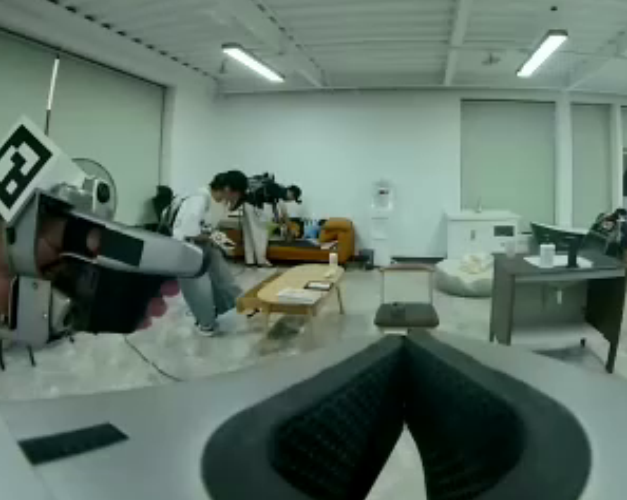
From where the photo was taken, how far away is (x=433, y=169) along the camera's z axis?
4.483 m

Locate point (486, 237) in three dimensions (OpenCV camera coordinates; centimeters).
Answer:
(234.3, -10.1, 397.9)

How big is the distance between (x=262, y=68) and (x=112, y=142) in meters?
2.244

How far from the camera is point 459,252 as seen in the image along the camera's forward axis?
163.34 inches

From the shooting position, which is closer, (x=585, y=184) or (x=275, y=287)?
(x=275, y=287)

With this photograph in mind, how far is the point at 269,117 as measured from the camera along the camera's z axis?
5148 millimetres

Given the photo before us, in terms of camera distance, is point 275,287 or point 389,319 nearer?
point 389,319

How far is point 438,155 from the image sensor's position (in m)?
4.423

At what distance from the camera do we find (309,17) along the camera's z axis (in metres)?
2.769

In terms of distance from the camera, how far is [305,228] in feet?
16.890

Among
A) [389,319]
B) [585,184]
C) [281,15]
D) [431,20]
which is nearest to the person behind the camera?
[389,319]

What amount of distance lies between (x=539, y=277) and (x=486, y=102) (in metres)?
3.804

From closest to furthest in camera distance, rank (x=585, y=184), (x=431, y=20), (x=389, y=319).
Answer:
(x=389, y=319) < (x=431, y=20) < (x=585, y=184)

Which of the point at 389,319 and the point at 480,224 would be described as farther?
the point at 480,224

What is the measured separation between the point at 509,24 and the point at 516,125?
218.7 cm

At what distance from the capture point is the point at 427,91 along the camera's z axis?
169.04 inches

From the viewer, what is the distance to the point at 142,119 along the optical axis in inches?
170.47

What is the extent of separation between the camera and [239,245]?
5.152m

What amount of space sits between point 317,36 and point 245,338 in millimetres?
3244

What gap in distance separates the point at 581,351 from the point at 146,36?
18.170 feet

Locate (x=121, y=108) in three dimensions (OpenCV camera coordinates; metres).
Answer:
(-2.690, -1.737, 3.970)

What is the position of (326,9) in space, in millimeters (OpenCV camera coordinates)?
(2, -2288, 2574)

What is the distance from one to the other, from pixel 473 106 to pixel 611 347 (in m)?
3.998
